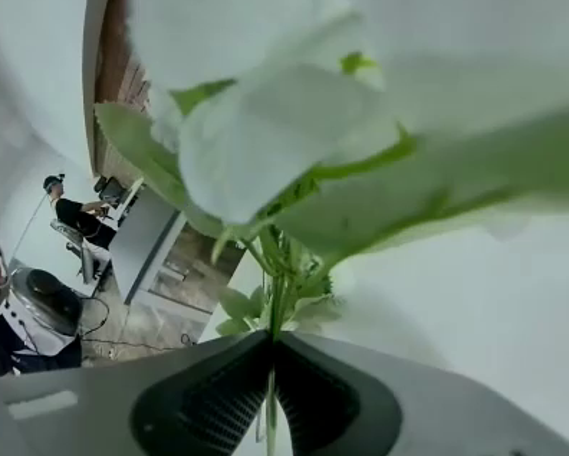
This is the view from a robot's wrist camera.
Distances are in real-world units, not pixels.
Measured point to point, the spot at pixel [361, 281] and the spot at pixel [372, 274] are 1.4 cm apart.
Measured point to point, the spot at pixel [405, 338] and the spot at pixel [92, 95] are 166.5 cm apart.
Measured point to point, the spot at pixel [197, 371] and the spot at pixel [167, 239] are 88.1 cm apart.
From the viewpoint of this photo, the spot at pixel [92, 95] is 88.7 cm away.
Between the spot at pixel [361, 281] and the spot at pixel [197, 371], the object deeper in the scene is the spot at pixel [361, 281].
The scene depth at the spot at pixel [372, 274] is 21.9 cm.
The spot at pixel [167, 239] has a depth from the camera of 81.9 cm.
